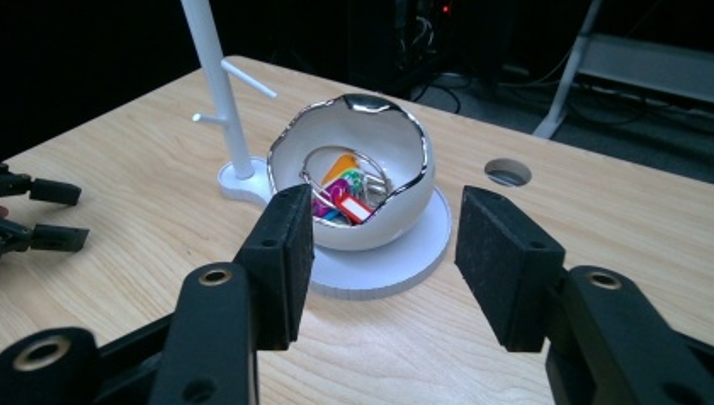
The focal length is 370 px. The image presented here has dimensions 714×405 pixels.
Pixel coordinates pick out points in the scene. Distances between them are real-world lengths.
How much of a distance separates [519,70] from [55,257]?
82.93 inches

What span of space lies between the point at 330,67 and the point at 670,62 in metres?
1.26

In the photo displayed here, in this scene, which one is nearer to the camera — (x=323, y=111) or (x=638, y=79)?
(x=323, y=111)

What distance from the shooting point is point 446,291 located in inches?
11.85

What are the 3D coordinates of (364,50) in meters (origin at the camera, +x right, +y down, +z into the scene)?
(0.032, -0.641, 1.554)

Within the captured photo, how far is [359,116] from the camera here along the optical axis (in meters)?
0.33

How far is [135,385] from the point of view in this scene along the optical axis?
58 millimetres

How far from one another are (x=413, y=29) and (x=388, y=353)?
177.7cm

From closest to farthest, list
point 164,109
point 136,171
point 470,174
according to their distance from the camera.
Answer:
point 470,174 < point 136,171 < point 164,109

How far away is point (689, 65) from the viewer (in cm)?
121.7

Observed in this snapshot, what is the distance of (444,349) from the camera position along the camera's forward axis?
26.6 cm

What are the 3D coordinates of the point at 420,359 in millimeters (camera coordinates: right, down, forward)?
(45, 112, 262)

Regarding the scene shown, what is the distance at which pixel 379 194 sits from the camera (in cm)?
34.8

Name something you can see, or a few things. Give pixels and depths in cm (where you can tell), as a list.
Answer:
- bowl (371, 143): 36.0 cm
- wire ring (337, 159)

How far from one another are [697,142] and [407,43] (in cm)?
126.1

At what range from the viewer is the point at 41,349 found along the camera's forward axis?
5.3 centimetres

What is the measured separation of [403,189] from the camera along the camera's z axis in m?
0.26

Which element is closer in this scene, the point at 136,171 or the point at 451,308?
the point at 451,308
